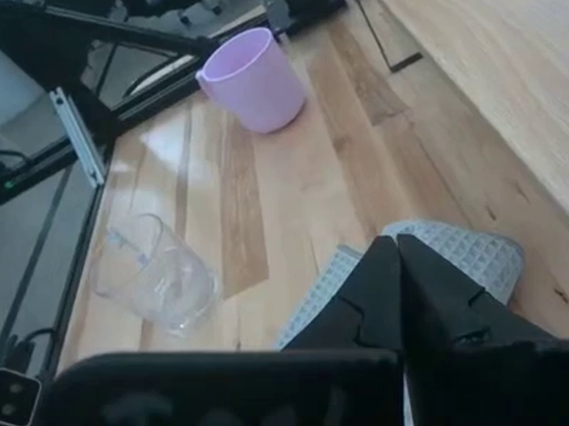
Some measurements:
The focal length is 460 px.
For the pink mug at (248, 79), the width is 8.8 centimetres.
In this image, the depth of the pink mug at (248, 79) is roughly 46.9 centimetres.
